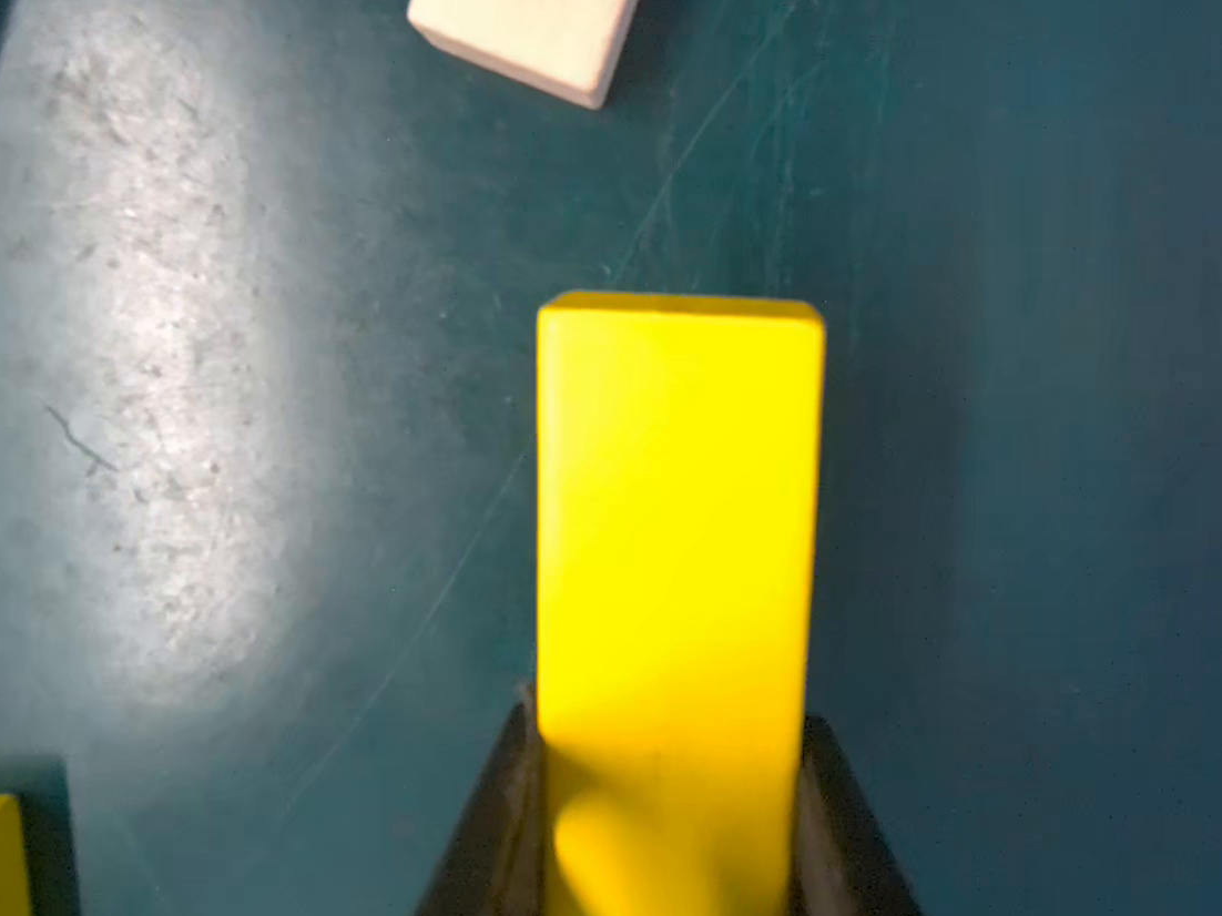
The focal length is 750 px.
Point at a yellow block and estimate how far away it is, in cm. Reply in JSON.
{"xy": [674, 383], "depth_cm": 7.7}
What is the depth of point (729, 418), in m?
0.077
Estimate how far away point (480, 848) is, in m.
0.066
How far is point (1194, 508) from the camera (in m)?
0.132
